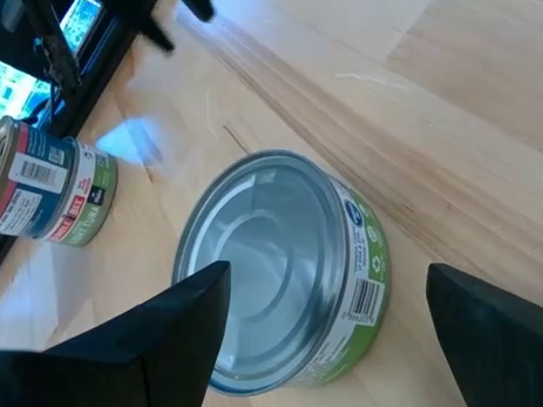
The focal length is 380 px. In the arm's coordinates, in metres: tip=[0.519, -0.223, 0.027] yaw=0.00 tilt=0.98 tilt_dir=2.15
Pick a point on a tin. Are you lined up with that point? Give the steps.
Tin: pixel (282, 221)
Spot straight below the gripper: (336, 280)
Gap right in the picture ≈ -0.018 m
Gap up in the picture ≈ 0.023 m
Picture right, in the arm's axes = (cos(yaw), sin(yaw)) = (cos(0.00), sin(0.00)) = (1.000, 0.000)
Picture up, in the arm's axes = (-sin(yaw), cos(yaw)) = (0.000, 1.000)
Move = gap right * picture right + gap up * picture up = -0.018 * (1.000, 0.000) + 0.023 * (0.000, 1.000) = (-0.018, 0.023) m
New position = tip + move = (0.519, -0.223) + (-0.018, 0.023) = (0.501, -0.200) m
Length of the move = sqrt((-0.018)^2 + 0.023^2) = 0.029 m
Lined up (within 0.02 m)? 0.029 >= 0.02, so no
